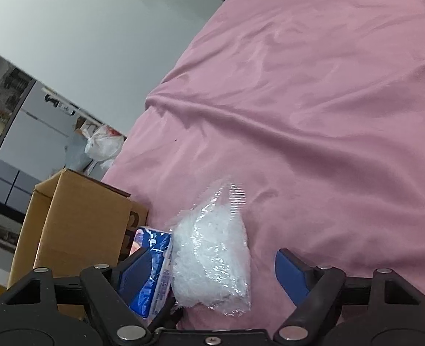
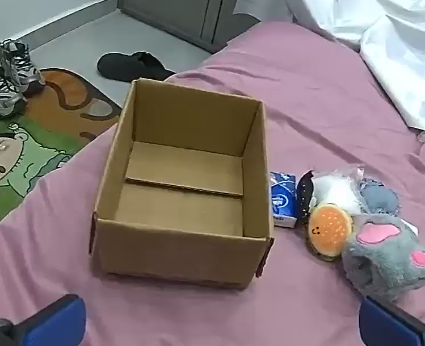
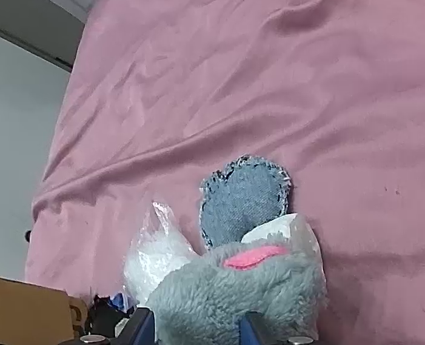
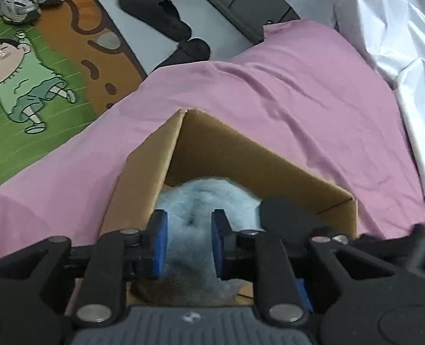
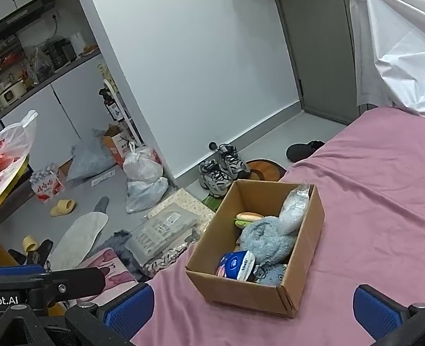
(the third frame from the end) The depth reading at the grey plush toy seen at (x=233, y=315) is 129 mm.
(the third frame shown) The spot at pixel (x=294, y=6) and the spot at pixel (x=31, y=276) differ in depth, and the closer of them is the spot at pixel (x=294, y=6).
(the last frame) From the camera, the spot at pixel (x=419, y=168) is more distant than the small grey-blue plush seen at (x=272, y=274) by 77 mm.
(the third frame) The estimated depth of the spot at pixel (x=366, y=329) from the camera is 169 mm.
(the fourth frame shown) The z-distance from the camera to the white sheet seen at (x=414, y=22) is 592 mm.
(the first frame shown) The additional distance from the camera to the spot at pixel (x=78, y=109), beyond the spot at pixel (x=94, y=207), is 1109 mm.
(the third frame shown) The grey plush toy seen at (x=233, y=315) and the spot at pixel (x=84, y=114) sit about 378 mm from each other.
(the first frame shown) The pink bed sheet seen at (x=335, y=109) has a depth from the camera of 154 mm.
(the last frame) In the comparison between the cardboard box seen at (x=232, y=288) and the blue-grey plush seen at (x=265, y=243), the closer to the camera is the cardboard box.
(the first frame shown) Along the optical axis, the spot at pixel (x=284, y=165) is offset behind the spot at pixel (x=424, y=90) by 53 mm.
